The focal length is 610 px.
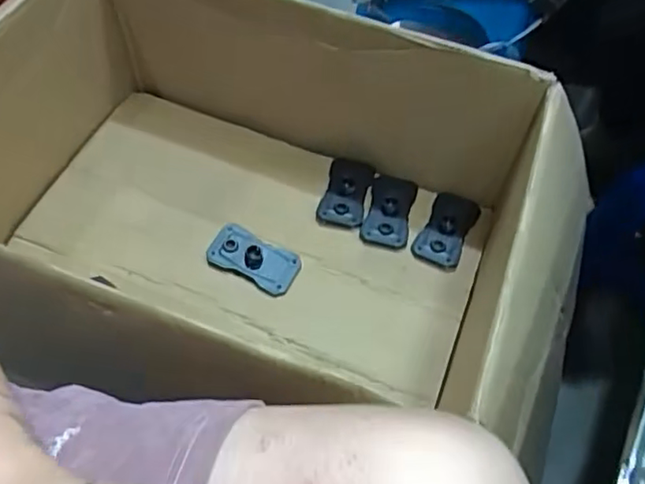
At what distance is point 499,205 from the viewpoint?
804mm

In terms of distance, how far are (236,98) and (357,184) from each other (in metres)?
0.22

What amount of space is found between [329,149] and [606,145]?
1.719 feet

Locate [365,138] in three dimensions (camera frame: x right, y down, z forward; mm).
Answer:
(58, -141, 831)

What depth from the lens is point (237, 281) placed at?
2.463 feet

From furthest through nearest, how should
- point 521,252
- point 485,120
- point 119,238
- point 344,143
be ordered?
point 344,143
point 119,238
point 485,120
point 521,252

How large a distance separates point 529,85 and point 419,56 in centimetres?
12.3

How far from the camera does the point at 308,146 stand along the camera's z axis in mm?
894

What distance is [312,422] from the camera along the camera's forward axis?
0.31m

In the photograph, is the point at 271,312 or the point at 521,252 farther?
the point at 271,312

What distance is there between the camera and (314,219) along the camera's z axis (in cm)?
80.9

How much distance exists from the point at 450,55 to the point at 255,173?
318 mm

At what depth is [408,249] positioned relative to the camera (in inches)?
30.78

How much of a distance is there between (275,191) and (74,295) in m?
0.38

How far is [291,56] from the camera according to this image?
777mm

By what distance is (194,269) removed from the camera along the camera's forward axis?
0.76 meters

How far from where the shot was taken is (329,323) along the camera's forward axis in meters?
0.72

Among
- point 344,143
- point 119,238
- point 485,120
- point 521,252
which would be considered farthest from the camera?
point 344,143

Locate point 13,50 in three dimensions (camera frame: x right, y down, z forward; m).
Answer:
(-0.419, -0.261, 0.830)

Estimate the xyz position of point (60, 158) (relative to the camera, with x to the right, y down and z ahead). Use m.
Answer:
(-0.400, -0.127, 0.933)

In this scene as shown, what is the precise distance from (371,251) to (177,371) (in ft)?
1.21

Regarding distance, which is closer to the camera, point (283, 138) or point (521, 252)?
point (521, 252)
